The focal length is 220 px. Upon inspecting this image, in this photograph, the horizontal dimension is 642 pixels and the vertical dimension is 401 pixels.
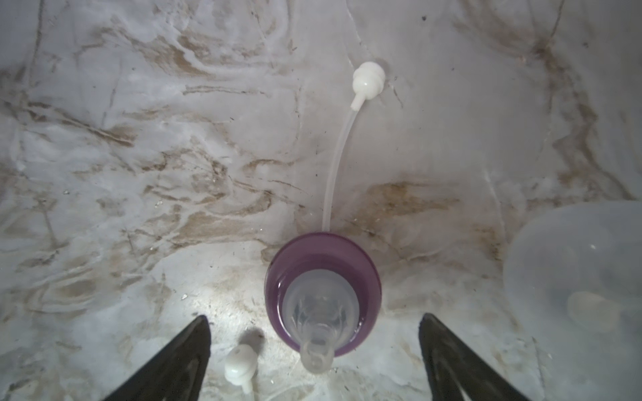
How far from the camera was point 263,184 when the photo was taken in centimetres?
14.5

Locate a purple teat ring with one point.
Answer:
(323, 251)

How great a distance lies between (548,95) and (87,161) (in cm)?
29.9

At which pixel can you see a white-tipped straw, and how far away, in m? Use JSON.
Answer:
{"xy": [368, 82], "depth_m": 0.131}

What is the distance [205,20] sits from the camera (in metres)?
0.15

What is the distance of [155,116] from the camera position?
0.15m

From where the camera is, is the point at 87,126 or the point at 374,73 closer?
the point at 374,73

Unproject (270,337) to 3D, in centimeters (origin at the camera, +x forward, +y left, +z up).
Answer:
(14.4, 3.0, -8.3)

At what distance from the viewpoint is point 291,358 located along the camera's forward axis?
0.14m

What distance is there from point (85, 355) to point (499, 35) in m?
0.33

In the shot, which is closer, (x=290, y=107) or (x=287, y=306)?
(x=287, y=306)

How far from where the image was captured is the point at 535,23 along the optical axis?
5.46 inches

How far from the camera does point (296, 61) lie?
145 millimetres

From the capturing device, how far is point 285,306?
0.12 meters

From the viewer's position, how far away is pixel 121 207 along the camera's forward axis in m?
0.15

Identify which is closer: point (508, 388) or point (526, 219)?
point (508, 388)

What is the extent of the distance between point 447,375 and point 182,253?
15.2 cm

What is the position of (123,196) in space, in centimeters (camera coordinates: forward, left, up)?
(14.9, 12.8, 0.2)

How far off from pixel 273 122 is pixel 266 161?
0.02 m
